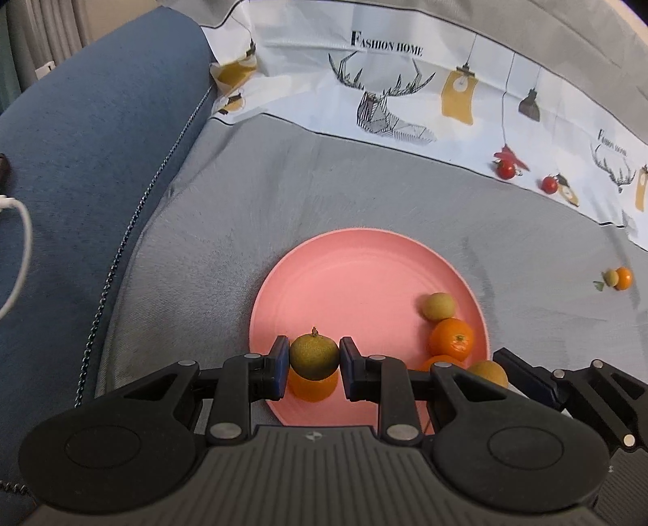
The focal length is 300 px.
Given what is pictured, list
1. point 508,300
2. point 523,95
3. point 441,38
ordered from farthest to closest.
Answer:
point 523,95, point 441,38, point 508,300

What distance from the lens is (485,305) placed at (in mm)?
274

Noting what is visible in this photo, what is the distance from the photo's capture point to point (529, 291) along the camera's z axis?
0.948 ft

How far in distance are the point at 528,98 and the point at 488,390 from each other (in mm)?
624

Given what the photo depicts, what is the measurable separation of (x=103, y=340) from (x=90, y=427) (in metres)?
0.183

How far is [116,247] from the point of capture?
8.43 inches

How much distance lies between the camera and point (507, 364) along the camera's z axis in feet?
0.495

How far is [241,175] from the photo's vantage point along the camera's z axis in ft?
1.017

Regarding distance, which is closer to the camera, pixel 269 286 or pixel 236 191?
pixel 269 286

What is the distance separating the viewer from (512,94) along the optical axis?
414mm

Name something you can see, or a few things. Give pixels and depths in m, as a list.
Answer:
- brownish-green fruit (314, 357): 0.134 m
- pink plate (357, 275): 0.265 m

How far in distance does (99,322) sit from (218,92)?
0.385m

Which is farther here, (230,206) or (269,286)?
(230,206)

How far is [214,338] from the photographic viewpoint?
0.736ft

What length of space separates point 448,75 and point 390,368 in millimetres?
524

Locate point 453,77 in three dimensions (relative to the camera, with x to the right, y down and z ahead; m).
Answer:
(0.239, -0.338, 0.408)

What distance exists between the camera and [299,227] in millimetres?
295

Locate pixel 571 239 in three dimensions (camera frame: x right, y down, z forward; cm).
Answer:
(39.7, -4.8, 34.3)
